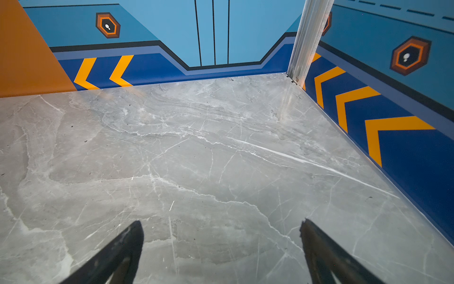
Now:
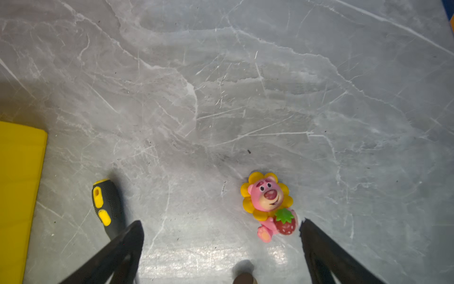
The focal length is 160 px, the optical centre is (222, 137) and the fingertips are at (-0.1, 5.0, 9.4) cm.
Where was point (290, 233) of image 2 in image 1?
out of view
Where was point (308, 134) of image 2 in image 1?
out of view
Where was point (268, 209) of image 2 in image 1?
out of view
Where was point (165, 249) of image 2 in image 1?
out of view
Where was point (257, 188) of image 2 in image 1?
out of view
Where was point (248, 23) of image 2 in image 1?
[169, 169]
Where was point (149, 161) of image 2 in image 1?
out of view
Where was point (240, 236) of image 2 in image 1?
out of view
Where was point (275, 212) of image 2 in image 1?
out of view
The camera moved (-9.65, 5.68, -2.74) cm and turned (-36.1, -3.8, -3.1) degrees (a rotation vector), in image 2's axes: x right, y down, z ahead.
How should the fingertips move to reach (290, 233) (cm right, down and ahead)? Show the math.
Same point in image 1: out of view, so can't triangulate
Depth ≈ 15.2 cm
Right of the camera ≈ 6.5 cm
Down from the camera ≈ 8.6 cm
From the fingertips = (right, down, depth) - fingertips = (6.5, 8.6, 15.2) - (-0.1, 5.0, 9.4) = (6.6, 3.6, 5.8) cm
Would closing now pinch that exact spot? no
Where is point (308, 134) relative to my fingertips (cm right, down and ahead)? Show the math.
Same point in image 1: out of view, so can't triangulate
Depth ≈ 21.0 cm
Right of the camera = (x - centre x) · depth / focal length = (308 - 222) · 21.0 / 160 = 11.3 cm
Down from the camera = (y - centre y) · depth / focal length = (134 - 137) · 21.0 / 160 = -0.4 cm
From the fingertips = (right, down, depth) - fingertips = (11.3, -0.4, 21.0) - (-0.1, 5.0, 9.4) = (11.4, -5.4, 11.6) cm
Would closing now pinch that exact spot? no
